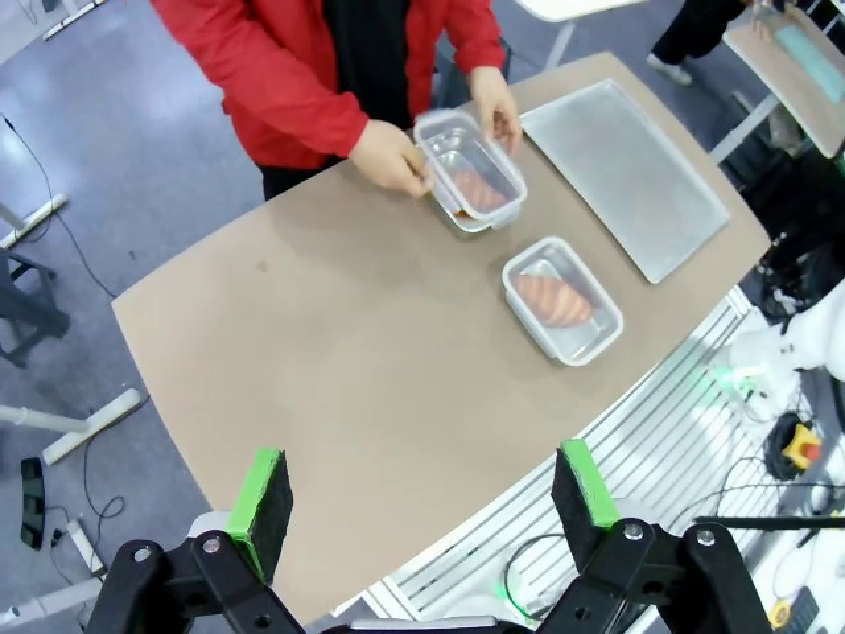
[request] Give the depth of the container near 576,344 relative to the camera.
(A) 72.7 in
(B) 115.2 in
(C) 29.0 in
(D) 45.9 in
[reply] C
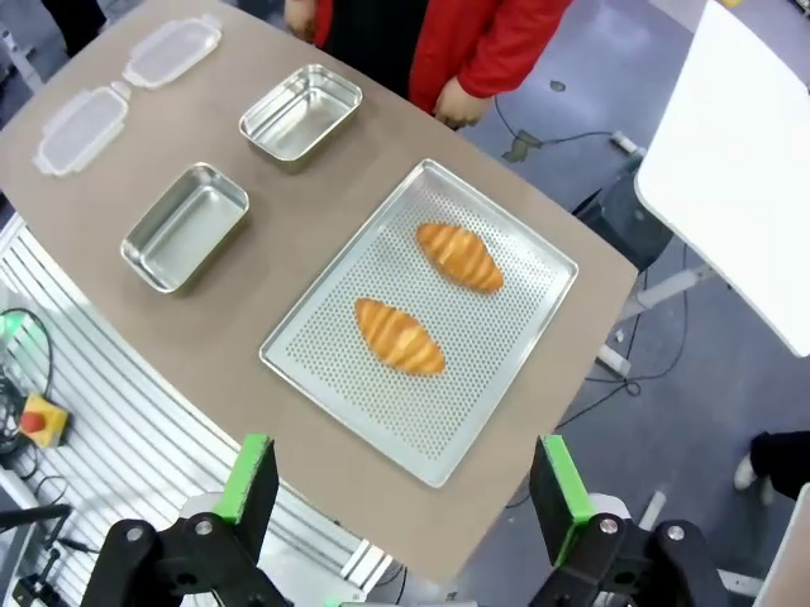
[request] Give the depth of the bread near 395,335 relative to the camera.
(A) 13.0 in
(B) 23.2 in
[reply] B
